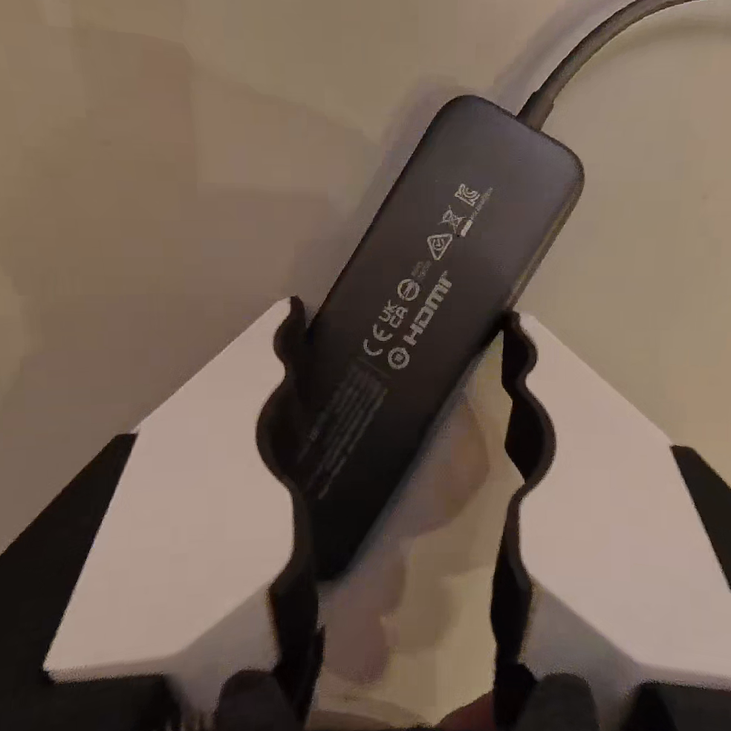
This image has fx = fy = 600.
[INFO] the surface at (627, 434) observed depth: 91 mm
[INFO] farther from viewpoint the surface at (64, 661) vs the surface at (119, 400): the surface at (119, 400)
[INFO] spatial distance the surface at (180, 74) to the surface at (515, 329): 106 mm
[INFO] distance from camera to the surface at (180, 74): 154 mm
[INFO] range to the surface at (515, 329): 122 mm
